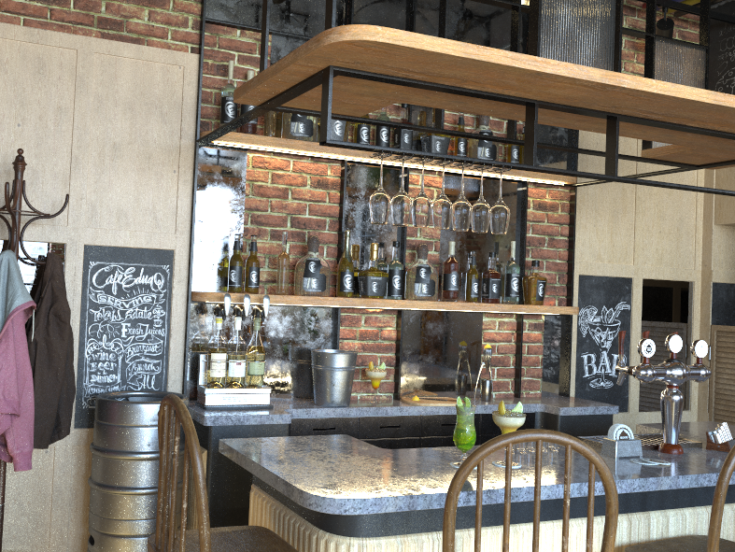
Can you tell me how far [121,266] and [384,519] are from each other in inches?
70.5

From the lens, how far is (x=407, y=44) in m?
2.13

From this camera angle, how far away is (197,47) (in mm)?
3632

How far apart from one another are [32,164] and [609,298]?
313cm

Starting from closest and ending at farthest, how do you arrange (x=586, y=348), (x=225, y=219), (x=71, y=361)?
(x=71, y=361) → (x=225, y=219) → (x=586, y=348)

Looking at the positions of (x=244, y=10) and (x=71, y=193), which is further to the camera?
(x=244, y=10)

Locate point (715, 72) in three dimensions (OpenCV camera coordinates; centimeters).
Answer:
(209, -123, 503)

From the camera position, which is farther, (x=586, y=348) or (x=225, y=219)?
(x=586, y=348)

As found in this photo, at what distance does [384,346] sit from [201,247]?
1.04 metres

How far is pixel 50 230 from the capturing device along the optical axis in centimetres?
334

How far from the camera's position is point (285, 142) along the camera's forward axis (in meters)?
3.69

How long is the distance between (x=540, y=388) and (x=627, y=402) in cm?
62

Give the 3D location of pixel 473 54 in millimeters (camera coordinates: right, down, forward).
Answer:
(285, -597, 2226)

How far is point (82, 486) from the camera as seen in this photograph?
11.2 feet

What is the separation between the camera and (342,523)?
2235mm

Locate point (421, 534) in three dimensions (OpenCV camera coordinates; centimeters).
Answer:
(15, 72, 230)

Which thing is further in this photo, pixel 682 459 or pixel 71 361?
pixel 71 361

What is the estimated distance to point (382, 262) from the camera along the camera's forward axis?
4.05m

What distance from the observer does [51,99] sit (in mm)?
3347

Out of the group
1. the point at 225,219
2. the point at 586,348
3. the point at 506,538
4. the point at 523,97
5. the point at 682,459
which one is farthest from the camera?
the point at 586,348

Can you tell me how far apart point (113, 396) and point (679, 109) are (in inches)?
94.9

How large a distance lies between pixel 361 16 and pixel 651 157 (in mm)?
1516

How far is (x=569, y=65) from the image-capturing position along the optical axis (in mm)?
2374
